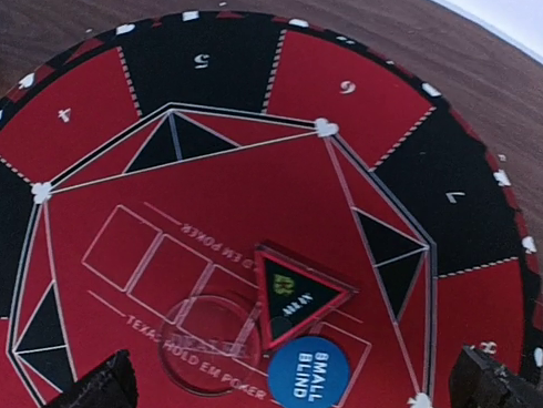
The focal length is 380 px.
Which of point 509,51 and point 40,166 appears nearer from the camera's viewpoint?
point 40,166

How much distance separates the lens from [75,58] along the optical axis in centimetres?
26.7

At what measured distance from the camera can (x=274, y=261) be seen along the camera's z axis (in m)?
0.23

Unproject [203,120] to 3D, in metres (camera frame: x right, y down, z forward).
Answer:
(-0.048, -0.059, 0.259)

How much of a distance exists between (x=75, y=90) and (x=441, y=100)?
29.9 cm

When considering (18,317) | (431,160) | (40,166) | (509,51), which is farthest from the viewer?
(509,51)

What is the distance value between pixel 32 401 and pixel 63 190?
0.473 feet

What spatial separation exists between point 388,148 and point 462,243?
9.0 centimetres

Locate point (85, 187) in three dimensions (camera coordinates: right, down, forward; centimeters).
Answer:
(-12.6, -0.9, 23.5)

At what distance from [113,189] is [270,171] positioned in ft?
0.35

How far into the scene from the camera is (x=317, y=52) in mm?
289

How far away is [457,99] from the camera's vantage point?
0.29 meters

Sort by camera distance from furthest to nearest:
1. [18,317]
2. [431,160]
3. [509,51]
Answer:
[509,51] → [431,160] → [18,317]

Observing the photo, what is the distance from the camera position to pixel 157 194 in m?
0.24

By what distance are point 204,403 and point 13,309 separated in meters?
0.14

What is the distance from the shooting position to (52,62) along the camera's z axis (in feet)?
0.87

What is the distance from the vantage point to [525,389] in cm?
6.3

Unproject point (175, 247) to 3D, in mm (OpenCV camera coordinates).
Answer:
(-60, 28, 229)

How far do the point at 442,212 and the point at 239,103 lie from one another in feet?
0.55

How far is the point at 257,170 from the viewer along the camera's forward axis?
0.822 feet

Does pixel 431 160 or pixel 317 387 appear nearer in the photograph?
pixel 317 387

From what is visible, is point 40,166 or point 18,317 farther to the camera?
point 40,166

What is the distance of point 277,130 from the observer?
0.858 feet
